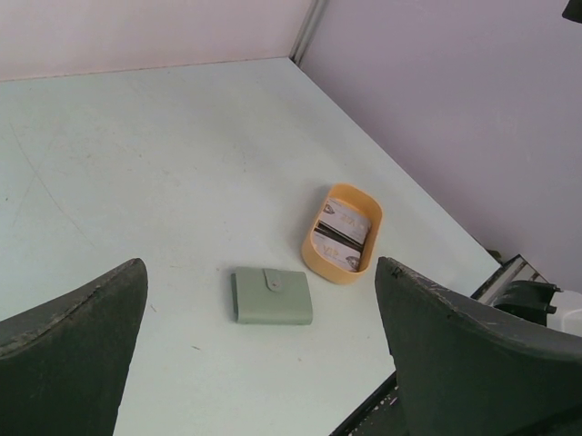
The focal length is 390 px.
**Question:** Please report the distance between the lens and the spot at (250, 58).
A: 185.0 cm B: 94.3 cm
**Answer:** B

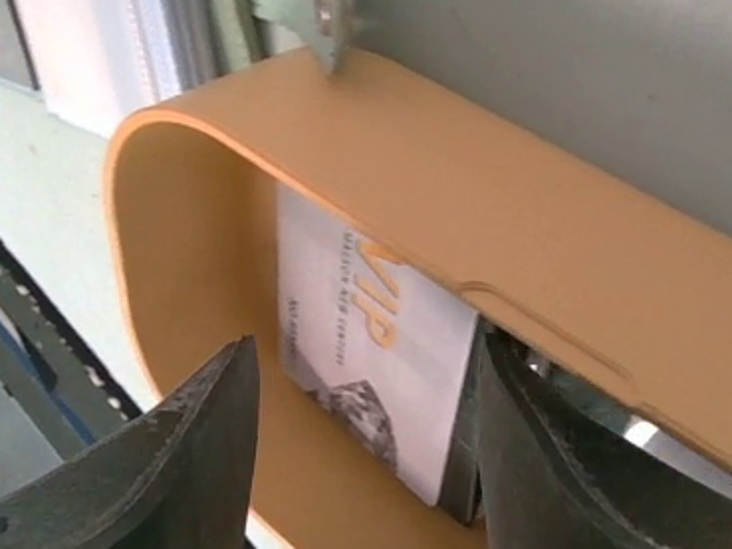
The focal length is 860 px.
**Question:** Please report the distance between the lens and the spot at (725, 26).
A: 16.5 cm B: 11.2 cm
**Answer:** B

